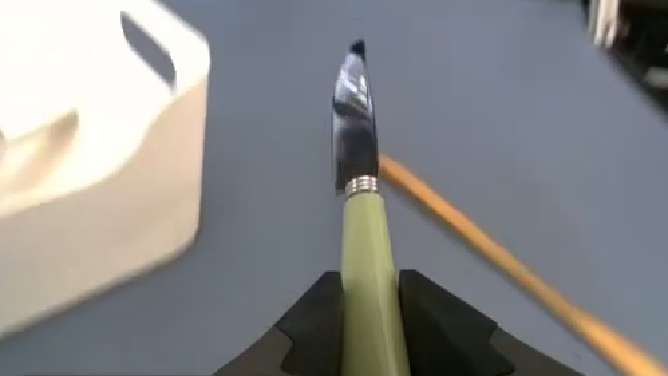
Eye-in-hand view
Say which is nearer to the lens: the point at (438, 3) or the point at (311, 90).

the point at (311, 90)

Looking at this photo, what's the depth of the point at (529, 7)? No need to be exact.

0.51 meters

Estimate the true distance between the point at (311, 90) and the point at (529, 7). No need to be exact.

0.35 meters

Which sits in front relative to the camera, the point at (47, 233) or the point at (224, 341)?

the point at (47, 233)

